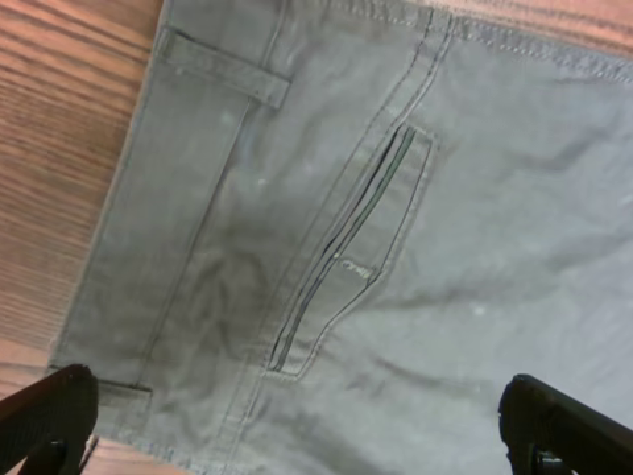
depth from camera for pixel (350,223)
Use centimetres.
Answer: 21.1 centimeters
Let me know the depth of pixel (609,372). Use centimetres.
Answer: 26.0 centimeters
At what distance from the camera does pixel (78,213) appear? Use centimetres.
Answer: 19.4 centimeters
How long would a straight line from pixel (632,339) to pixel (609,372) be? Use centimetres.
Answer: 2.4 centimeters
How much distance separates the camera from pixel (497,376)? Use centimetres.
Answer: 25.1 centimeters
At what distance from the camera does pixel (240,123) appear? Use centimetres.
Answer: 19.0 centimeters
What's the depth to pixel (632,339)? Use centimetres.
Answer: 25.4 centimeters
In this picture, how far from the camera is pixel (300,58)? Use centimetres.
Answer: 18.5 centimeters
